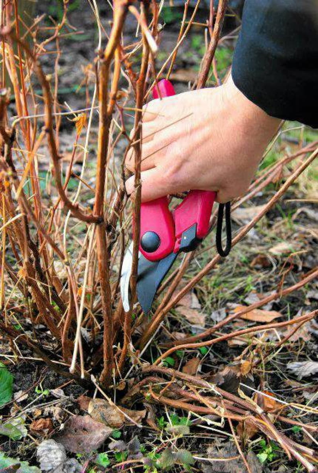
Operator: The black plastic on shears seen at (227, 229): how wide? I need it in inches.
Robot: 0.5 in
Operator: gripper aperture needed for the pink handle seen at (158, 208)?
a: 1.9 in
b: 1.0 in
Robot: b
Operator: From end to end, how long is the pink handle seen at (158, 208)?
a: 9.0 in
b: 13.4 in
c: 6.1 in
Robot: c
